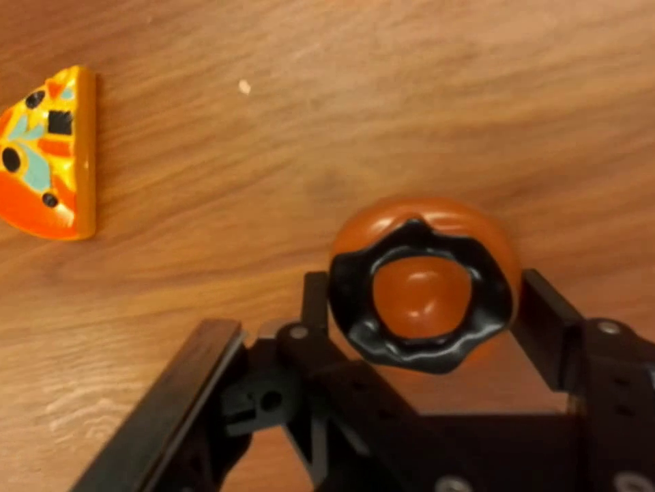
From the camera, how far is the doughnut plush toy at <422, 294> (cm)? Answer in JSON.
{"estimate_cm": 15.8}

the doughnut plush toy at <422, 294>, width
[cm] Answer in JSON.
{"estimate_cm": 6.0}

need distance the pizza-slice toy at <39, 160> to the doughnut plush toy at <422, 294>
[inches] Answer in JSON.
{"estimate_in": 6.6}

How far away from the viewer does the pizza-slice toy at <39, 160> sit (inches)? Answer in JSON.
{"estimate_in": 8.2}

